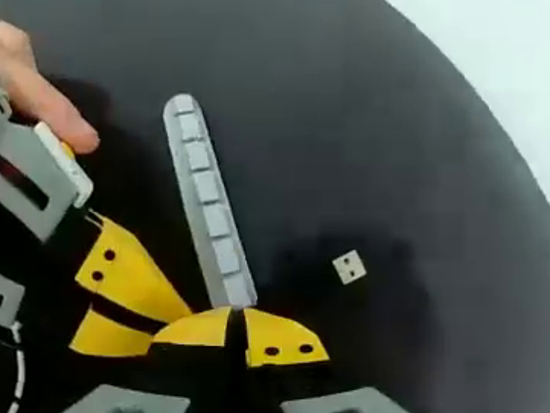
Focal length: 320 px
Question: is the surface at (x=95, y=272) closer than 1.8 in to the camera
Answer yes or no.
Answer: No

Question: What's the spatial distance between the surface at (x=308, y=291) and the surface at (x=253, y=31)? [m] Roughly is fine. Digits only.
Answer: 0.18

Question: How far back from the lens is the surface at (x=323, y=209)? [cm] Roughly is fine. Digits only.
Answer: 17

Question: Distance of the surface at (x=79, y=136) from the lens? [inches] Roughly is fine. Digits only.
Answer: 4

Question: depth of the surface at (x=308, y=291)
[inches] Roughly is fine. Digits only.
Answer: 6

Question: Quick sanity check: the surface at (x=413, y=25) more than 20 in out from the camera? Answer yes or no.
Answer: No

